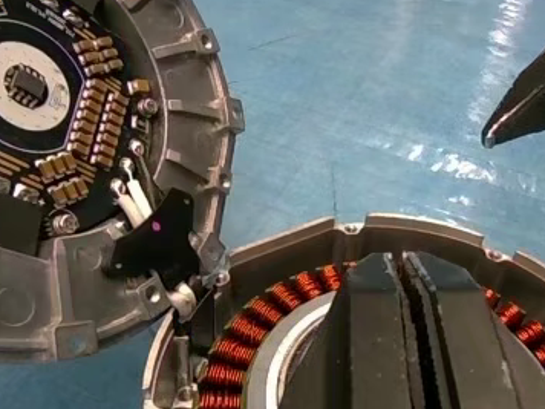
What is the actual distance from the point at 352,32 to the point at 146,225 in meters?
0.243

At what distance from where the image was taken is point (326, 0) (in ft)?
1.200

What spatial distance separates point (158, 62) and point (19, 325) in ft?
0.207

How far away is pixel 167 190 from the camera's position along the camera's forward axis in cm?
12.6

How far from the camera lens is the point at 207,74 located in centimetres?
14.3

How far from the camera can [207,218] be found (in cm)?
13.2

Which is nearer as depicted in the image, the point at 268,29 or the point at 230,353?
the point at 230,353

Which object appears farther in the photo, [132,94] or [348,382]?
[132,94]

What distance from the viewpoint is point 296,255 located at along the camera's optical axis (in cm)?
13.9

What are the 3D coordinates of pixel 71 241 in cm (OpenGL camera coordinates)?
(-3.4, -0.6, -10.8)

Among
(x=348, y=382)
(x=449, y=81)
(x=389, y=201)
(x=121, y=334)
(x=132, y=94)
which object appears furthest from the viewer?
(x=449, y=81)

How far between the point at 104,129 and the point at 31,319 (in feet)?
0.133

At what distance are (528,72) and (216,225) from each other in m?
0.088

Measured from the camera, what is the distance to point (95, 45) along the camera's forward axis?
0.126 meters

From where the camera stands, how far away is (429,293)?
0.077 metres

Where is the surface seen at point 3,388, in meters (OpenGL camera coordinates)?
(-0.059, -0.041, -0.138)

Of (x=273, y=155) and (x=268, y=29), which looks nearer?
(x=273, y=155)

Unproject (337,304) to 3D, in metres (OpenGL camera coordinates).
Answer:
(0.009, -0.014, -0.081)

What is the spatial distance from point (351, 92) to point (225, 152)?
146 millimetres

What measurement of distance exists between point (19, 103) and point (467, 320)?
0.086 metres

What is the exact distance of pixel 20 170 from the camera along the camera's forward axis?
109 mm

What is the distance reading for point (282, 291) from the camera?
0.134m

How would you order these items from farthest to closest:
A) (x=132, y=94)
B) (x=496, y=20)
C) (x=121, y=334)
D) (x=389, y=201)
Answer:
(x=496, y=20) → (x=389, y=201) → (x=132, y=94) → (x=121, y=334)
